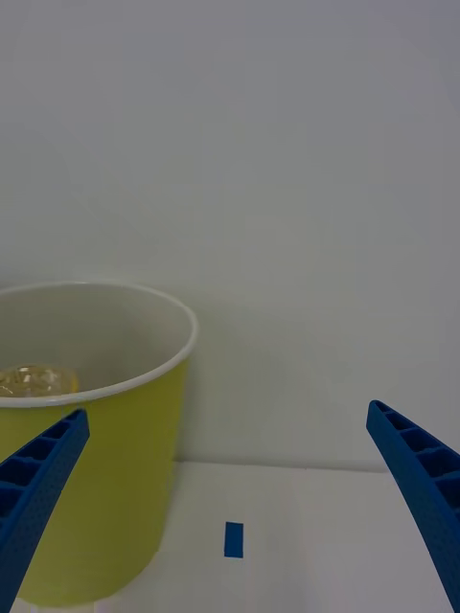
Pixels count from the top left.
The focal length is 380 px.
Could you estimate how far the bottle @ (32, 380) is from the camera? No need to be exact.
27 cm, roughly.
The light green bin @ (104, 468) — depth? No need to be exact.
Approximately 26 cm.
Can you tell how far the spot at (148, 510) is from the camera? No need to be exact.
The spot at (148, 510) sits about 32 cm away.
